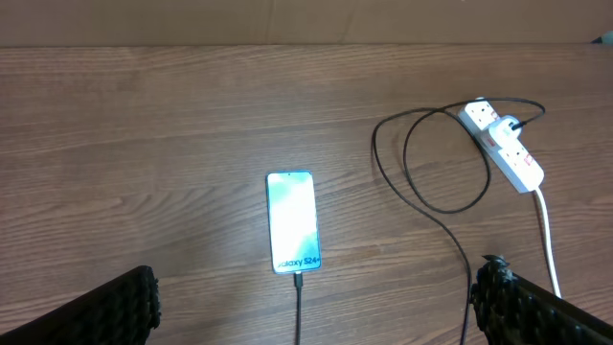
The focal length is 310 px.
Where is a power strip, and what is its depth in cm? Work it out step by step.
Pixel: (488, 126)
Opposite edges: (475, 103), (540, 183)
Span in pixels = sqrt((540 - 475)^2 + (183 - 103)^2) = 103 px
Physical span ≈ 20.0 cm
Depth = focal length * physical span / span in pixels = 310 * 20.0 / 103 = 60.2 cm
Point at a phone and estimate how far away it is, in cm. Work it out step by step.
Pixel: (290, 187)
Opposite edges: (289, 172), (297, 270)
Span in pixels = sqrt((297 - 289)^2 + (270 - 172)^2) = 98 px
Physical span ≈ 15.6 cm
Depth = focal length * physical span / span in pixels = 310 * 15.6 / 98 = 49.3 cm
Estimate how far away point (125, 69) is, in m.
0.51
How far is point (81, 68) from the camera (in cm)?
49.0
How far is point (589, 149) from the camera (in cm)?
68.5
